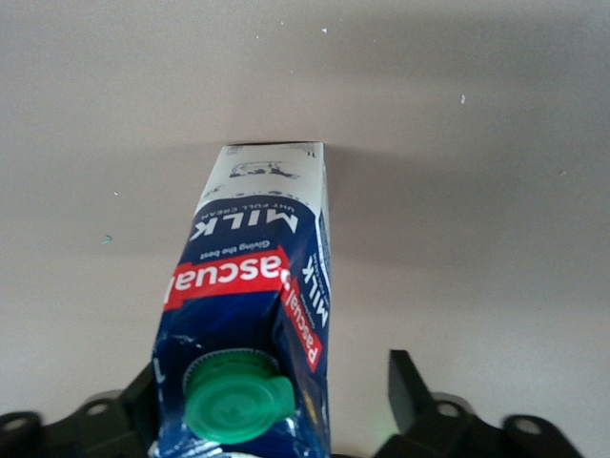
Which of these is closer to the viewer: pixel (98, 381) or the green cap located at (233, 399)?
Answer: The green cap located at (233, 399).
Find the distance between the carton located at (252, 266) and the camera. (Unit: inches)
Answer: 5.0 inches.
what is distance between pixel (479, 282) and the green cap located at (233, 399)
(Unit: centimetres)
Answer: 28.3 centimetres.
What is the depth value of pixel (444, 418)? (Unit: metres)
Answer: 0.103 metres.
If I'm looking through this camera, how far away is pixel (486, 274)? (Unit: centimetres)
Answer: 32.6 centimetres.
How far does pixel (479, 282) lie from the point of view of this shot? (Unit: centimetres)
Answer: 33.2 centimetres.
